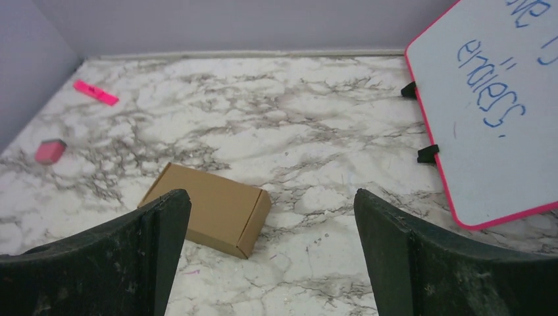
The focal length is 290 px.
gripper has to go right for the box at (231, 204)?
no
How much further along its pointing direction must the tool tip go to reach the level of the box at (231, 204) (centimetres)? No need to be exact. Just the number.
13
